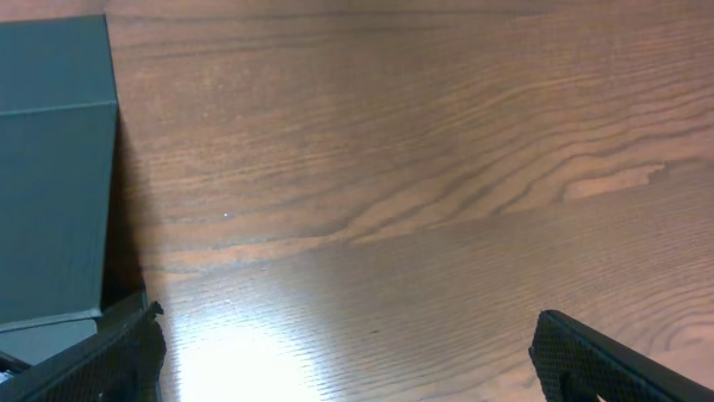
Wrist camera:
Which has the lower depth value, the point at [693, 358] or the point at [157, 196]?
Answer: point at [157, 196]
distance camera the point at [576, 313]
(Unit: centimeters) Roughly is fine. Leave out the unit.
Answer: 41
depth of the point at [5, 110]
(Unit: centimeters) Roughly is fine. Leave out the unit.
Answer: 32
